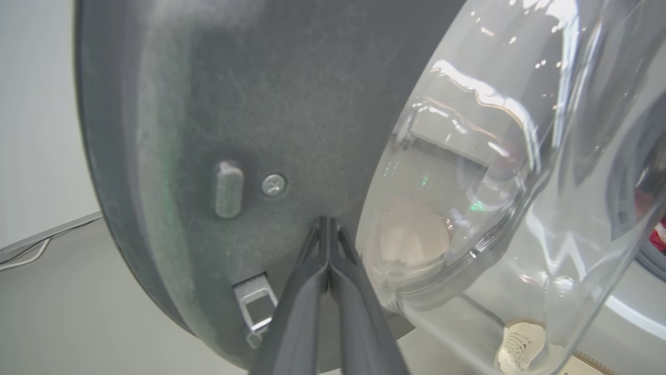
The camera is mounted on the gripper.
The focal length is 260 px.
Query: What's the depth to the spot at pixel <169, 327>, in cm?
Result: I'd say 46.0 centimetres.
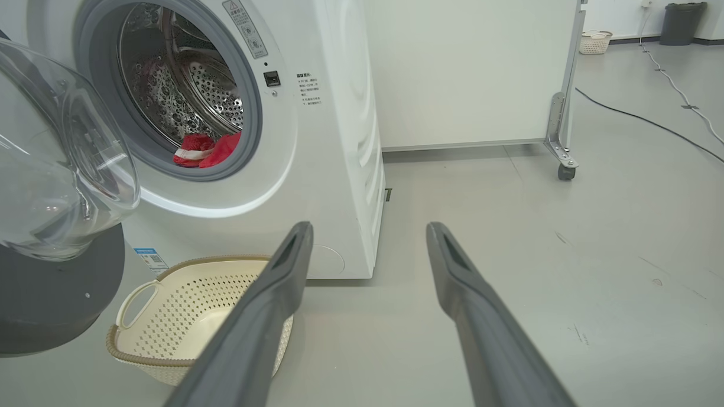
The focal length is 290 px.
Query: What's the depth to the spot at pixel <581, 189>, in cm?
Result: I'd say 81.4 centimetres.
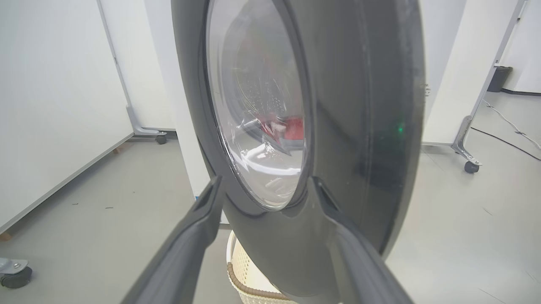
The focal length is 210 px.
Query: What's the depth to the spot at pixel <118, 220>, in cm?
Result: I'd say 66.3 centimetres.
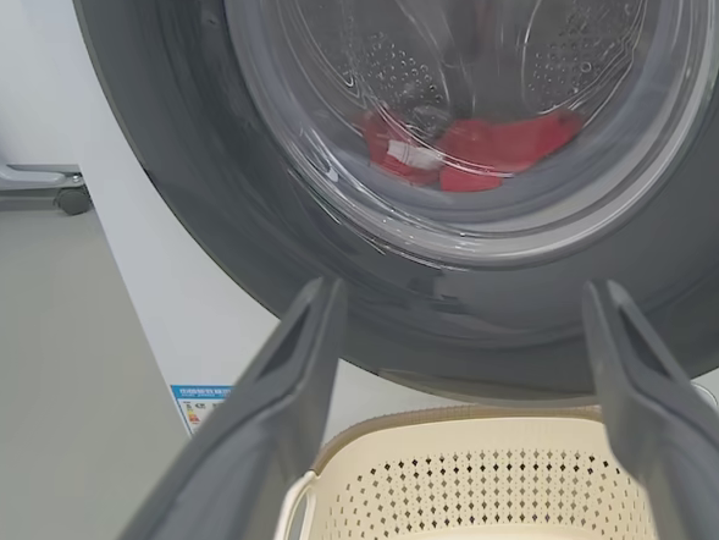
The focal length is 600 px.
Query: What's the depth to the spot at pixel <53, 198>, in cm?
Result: I'd say 117.6 centimetres.
